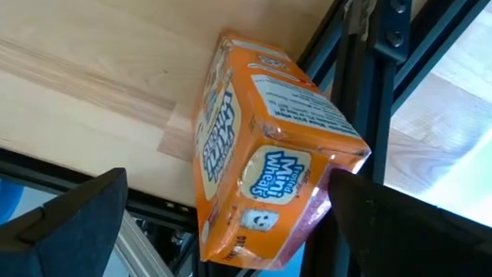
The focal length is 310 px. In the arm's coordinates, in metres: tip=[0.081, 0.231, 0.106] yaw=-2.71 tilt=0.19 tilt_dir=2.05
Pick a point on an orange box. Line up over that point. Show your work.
Orange box: pixel (275, 133)
Going straight down, the gripper lands at: (231, 177)
Offset right in the picture ≈ 0.013 m
Offset up in the picture ≈ 0.021 m
Picture right, in the arm's axes = (cos(yaw), sin(yaw)) = (cos(-2.71), sin(-2.71)) = (-0.908, -0.418)
Picture up, in the arm's axes = (-sin(yaw), cos(yaw)) = (0.418, -0.908)
Move = offset right · picture right + offset up · picture up = 0.013 · (-0.908, -0.418) + 0.021 · (0.418, -0.908) = (-0.003, -0.025) m
New position = tip + move = (0.081, 0.231) + (-0.003, -0.025) = (0.078, 0.206) m
Distance to move = √((-0.003)² + (-0.025)²) = 0.025 m
Already lined up (within 0.02 m)? 0.025 ≥ 0.02, so no
